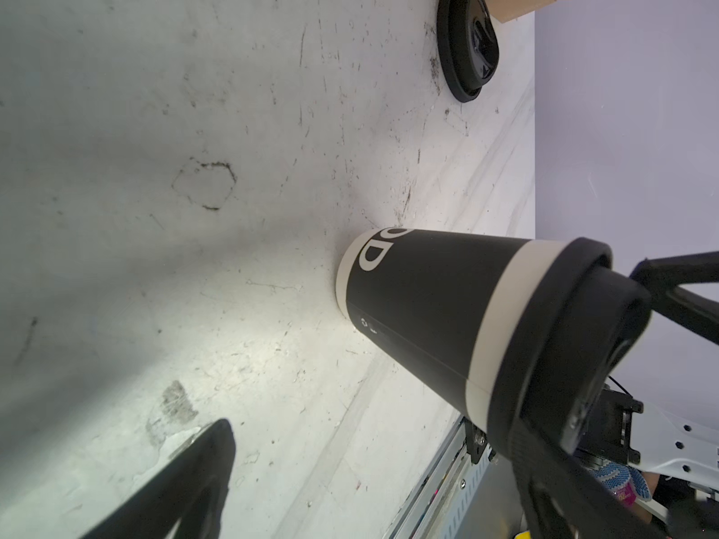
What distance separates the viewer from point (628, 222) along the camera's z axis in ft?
1.695

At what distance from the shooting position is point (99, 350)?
0.357ft

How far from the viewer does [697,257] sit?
0.106 meters

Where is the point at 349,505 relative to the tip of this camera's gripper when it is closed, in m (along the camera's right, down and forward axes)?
(-0.011, 0.101, 0.115)

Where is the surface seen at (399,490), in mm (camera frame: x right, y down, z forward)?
(35, 173, 256)

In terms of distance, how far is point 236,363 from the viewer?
14.4cm

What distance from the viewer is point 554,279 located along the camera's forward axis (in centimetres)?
9.6

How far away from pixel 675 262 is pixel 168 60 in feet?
0.669

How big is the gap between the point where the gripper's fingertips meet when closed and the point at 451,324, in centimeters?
4.7

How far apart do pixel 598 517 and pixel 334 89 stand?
7.65 inches

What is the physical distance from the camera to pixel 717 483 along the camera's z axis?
0.250 meters

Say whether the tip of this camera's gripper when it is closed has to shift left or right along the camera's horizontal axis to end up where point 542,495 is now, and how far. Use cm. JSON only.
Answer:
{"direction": "right", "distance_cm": 4.5}

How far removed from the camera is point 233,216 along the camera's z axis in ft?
0.452

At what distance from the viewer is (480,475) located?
399 mm

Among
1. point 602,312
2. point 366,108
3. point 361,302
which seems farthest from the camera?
point 366,108

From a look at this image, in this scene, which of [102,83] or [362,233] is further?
[362,233]

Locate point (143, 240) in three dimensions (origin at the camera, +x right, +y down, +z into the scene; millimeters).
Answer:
(-78, -10, 115)

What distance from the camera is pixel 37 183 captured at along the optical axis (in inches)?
3.75

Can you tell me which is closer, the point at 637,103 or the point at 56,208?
the point at 56,208

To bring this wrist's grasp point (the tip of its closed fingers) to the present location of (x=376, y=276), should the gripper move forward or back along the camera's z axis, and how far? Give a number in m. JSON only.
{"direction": "forward", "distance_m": 0.061}

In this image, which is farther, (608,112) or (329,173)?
(608,112)

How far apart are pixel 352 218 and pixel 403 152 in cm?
7.4

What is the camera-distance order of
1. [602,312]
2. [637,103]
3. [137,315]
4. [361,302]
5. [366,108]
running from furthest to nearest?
[637,103], [366,108], [361,302], [137,315], [602,312]

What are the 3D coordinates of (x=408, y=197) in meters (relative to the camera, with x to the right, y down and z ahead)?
(0.039, -0.053, 0.236)

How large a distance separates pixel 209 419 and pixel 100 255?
7.5 centimetres

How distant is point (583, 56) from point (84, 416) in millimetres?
701
